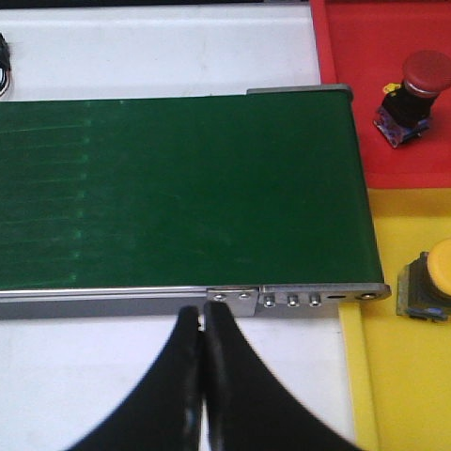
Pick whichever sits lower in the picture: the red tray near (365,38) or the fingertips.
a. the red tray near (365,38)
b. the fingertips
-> b. the fingertips
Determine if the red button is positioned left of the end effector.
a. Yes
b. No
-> b. No
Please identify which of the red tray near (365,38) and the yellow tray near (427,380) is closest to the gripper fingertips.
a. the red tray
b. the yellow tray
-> b. the yellow tray
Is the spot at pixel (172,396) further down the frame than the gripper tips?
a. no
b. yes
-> b. yes
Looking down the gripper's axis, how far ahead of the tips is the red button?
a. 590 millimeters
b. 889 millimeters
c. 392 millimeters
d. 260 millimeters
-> d. 260 millimeters
